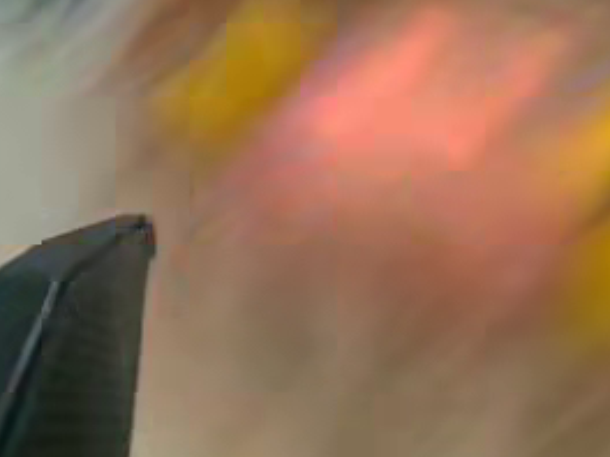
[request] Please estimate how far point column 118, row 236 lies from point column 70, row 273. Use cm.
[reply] 1.3 centimeters
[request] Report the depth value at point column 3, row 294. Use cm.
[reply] 7.4 centimeters
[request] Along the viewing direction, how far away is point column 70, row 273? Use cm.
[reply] 7.7 centimeters
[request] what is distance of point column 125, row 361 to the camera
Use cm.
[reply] 9.0 centimeters
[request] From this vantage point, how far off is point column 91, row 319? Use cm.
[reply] 7.9 centimeters
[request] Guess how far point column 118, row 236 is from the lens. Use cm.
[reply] 9.0 centimeters
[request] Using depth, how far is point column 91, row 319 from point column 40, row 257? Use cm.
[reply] 0.7 centimeters
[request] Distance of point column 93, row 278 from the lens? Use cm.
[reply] 8.1 centimeters
